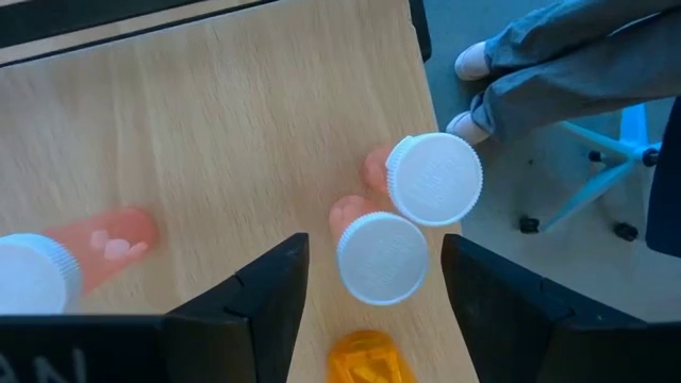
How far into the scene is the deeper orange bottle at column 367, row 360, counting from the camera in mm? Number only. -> 154
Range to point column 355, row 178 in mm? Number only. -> 154
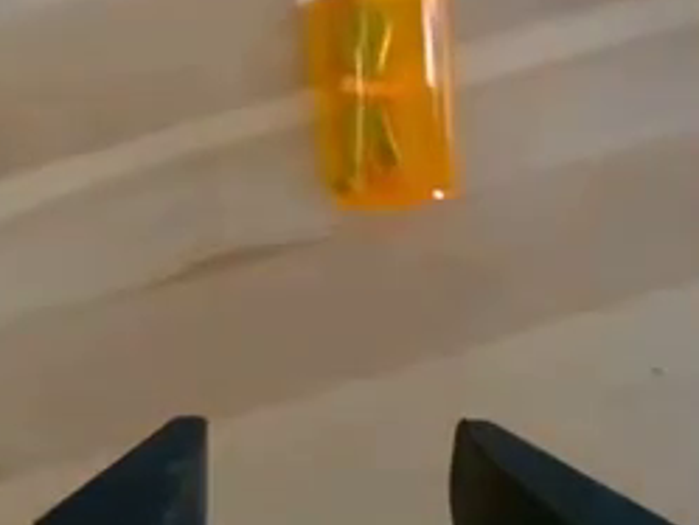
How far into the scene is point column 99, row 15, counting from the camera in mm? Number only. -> 290
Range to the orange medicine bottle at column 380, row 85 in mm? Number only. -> 289
